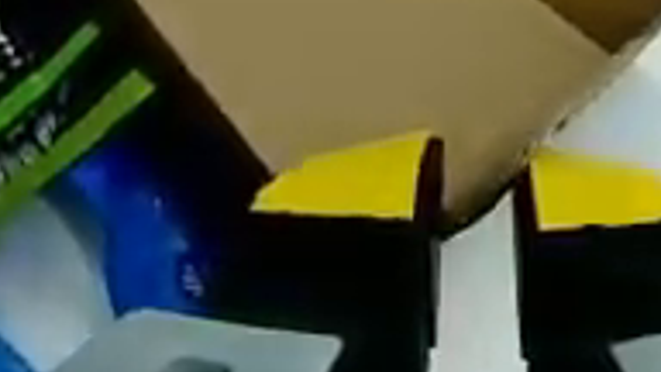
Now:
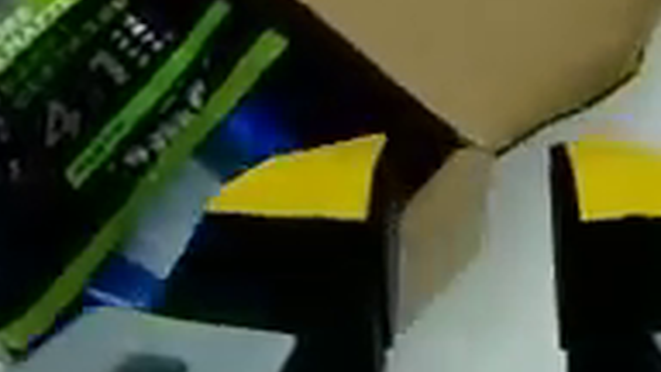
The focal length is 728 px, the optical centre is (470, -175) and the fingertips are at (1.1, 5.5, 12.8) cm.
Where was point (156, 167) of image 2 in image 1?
out of view
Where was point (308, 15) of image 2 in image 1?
[174, 62]
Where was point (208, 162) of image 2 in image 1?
[56, 204]
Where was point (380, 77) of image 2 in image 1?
[240, 144]
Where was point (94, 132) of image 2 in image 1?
out of view
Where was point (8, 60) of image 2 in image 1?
out of view
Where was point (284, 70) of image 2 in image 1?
[145, 119]
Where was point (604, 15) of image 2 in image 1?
[522, 95]
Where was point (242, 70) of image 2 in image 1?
[101, 111]
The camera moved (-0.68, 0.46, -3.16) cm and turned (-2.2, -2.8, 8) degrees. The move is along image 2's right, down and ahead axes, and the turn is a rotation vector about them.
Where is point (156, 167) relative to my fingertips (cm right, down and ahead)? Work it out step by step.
Same point in image 1: out of view, so can't triangulate
Depth by eye ≈ 15.7 cm
Right of the camera ≈ -7.9 cm
Down from the camera ≈ 8.6 cm
Offset = (right, down, depth) - fingertips = (-7.9, 8.6, 15.7) - (1.1, 5.5, 12.8) = (-9.0, 3.1, 2.9) cm
Between the fingers? no
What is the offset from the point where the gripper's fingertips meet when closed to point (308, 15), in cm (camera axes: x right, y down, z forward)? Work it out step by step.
Same point in image 1: (174, 62)
Lens distortion: too large to triangulate
Depth by eye ≈ 16.6 cm
Right of the camera ≈ -3.9 cm
Down from the camera ≈ 4.5 cm
Offset = (right, down, depth) - fingertips = (-3.9, 4.5, 16.6) - (1.1, 5.5, 12.8) = (-5.0, -1.0, 3.8) cm
Between the fingers? no
